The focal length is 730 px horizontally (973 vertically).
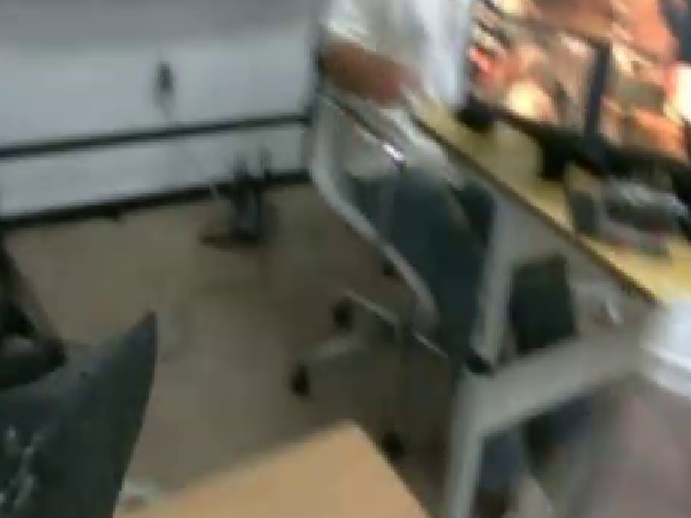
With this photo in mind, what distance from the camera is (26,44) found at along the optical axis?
257.1 cm

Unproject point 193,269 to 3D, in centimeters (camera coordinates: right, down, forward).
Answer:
(-55.9, 3.3, 275.4)

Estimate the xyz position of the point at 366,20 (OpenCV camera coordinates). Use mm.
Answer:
(58, -444, 1877)

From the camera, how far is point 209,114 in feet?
9.896

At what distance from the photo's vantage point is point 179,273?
8.882 feet

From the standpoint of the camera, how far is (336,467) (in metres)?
0.740

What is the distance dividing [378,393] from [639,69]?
1287 millimetres

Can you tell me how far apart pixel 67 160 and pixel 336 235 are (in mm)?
1061

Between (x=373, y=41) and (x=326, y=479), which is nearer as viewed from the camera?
(x=326, y=479)

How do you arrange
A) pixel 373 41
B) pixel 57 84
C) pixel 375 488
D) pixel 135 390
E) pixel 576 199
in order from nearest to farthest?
pixel 135 390 → pixel 375 488 → pixel 576 199 → pixel 373 41 → pixel 57 84

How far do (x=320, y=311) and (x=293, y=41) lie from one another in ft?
3.119

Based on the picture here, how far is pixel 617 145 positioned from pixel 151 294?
1753 mm

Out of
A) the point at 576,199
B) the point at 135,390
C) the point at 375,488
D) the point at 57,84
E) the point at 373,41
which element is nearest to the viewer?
the point at 135,390

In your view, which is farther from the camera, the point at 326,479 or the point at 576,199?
the point at 576,199

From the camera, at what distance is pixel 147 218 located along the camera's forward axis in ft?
9.783

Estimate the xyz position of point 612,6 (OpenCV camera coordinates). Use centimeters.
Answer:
(44.9, -31.4, 123.2)

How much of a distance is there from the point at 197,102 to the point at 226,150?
19.7 cm

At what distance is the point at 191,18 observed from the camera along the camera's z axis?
2855mm

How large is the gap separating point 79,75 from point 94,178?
0.298 meters

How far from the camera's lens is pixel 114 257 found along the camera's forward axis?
8.968 ft

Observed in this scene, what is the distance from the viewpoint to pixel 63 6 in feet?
8.507

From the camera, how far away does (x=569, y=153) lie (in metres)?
1.348
